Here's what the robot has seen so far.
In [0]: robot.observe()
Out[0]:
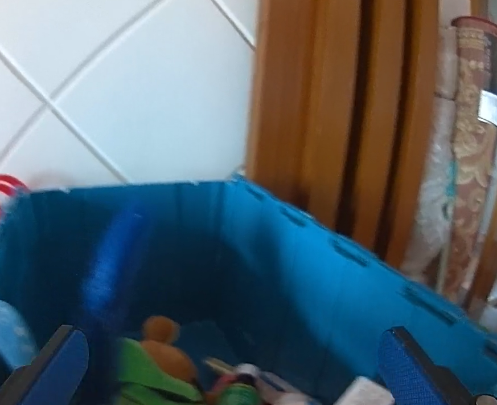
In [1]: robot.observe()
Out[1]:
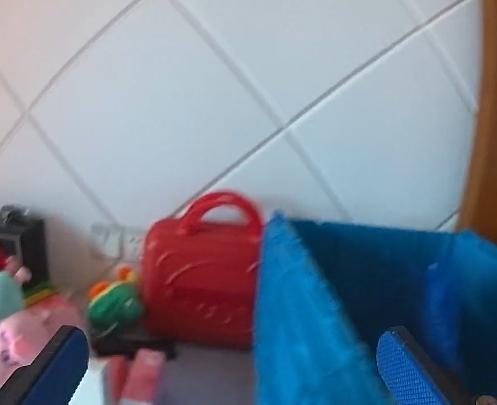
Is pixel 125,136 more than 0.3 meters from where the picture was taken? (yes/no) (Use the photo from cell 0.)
Yes

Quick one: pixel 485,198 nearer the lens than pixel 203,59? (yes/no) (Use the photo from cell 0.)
No

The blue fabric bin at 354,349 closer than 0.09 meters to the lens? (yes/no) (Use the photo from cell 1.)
No

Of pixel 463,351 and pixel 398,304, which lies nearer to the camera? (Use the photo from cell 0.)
Pixel 463,351

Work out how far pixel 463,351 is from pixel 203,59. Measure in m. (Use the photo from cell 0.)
Roughly 0.706 meters

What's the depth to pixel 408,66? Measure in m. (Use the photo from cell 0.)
Roughly 0.774 meters

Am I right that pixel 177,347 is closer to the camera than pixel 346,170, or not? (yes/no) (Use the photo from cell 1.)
Yes

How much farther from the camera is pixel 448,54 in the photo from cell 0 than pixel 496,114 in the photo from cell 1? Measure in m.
0.241 meters

